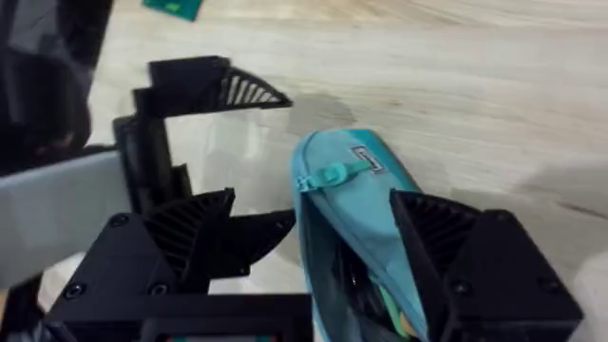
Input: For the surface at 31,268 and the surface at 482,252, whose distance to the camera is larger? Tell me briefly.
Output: The farther one is the surface at 31,268.
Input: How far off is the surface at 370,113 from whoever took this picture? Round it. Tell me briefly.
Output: It's 0.36 m away.
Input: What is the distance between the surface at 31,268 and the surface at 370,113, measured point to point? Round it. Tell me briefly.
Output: The distance is about 0.30 m.
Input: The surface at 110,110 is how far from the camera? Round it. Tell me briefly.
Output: It's roughly 0.64 m from the lens.
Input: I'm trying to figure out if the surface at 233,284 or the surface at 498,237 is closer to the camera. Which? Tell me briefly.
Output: The surface at 498,237 is the nearer one.
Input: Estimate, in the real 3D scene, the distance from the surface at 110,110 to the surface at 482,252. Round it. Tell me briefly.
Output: Somewhere around 0.69 m.
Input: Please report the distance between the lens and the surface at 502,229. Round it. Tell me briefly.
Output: 0.13 m.
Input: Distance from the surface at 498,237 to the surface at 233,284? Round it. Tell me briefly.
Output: Straight line: 0.36 m.
